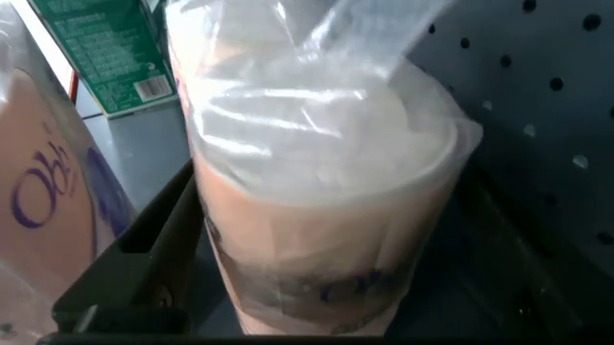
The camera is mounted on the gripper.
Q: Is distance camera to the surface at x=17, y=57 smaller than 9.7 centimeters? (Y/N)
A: N
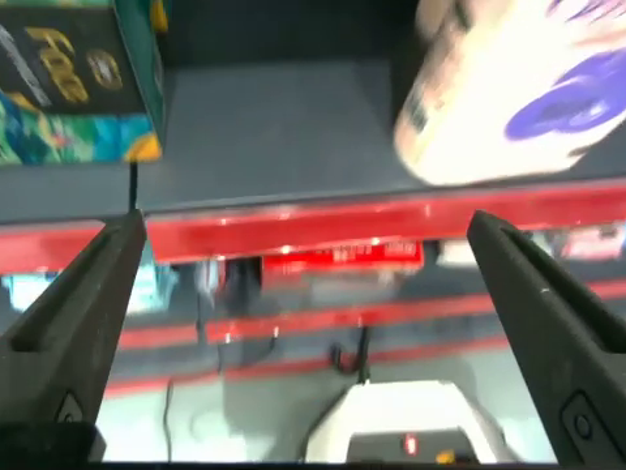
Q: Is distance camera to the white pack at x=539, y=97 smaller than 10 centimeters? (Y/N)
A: N
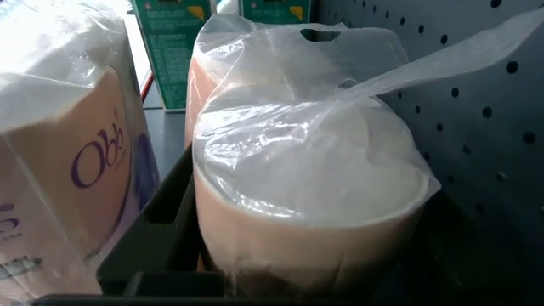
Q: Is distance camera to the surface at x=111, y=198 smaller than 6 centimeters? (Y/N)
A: N
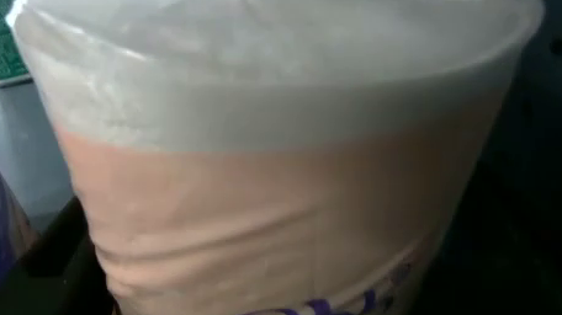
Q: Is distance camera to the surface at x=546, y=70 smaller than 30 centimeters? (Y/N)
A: Y
